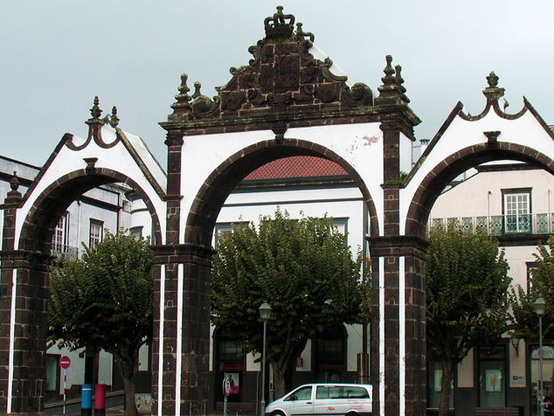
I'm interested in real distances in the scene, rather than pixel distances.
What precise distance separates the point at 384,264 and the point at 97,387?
2218cm

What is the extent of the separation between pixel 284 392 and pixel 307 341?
2.10 meters

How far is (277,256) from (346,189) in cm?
626

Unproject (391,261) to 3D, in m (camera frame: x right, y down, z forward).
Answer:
(2.18, 1.02, 20.00)

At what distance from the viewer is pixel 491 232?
134 ft

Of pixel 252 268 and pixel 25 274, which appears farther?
pixel 252 268

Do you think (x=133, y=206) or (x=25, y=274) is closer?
(x=25, y=274)

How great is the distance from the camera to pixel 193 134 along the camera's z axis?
22058 millimetres

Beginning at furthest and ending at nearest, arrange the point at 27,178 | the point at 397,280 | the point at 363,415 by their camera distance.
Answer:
the point at 27,178 > the point at 363,415 > the point at 397,280

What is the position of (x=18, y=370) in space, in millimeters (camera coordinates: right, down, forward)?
(-5526, 3494, 22992)

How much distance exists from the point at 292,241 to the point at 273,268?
1.25 meters

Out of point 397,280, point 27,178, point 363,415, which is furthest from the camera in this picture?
point 27,178

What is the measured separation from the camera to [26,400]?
22978mm

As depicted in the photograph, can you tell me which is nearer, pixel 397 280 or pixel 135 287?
pixel 397 280

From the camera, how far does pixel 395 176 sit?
20.3 m

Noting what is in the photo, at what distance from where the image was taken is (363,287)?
36717 millimetres

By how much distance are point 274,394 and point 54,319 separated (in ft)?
27.7

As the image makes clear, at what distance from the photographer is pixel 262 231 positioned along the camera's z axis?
37138mm

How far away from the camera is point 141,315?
37.7 metres

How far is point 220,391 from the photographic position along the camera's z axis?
141 ft

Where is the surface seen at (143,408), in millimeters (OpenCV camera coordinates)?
(-5290, 7976, 42381)

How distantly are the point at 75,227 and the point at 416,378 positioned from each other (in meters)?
29.8

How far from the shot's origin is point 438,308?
34958 mm
